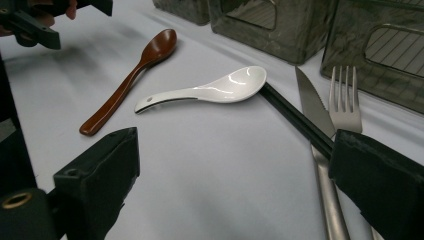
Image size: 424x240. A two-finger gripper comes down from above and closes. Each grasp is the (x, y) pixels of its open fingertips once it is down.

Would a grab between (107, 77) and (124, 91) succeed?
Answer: No

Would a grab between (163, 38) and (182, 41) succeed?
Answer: No

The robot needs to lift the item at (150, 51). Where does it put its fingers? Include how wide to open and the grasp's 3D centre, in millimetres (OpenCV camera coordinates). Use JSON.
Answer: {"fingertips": [[125, 64], [164, 72]], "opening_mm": 65, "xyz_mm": [-84, -64, 271]}

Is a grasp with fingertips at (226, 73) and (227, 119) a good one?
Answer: Yes

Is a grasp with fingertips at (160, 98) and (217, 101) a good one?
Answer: No

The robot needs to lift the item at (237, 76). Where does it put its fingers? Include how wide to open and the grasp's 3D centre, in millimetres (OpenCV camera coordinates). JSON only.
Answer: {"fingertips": [[196, 113], [201, 84]], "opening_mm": 42, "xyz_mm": [-13, -22, 220]}

